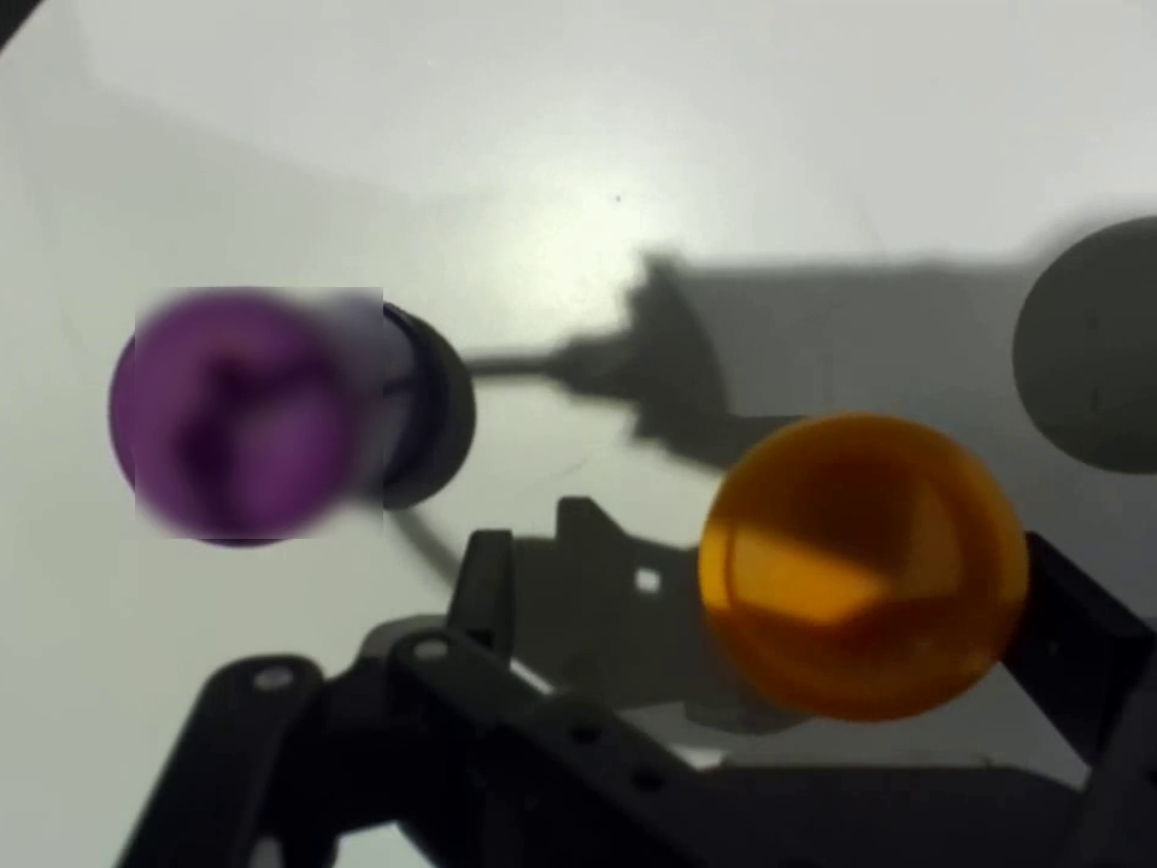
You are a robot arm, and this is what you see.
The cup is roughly 52mm across.
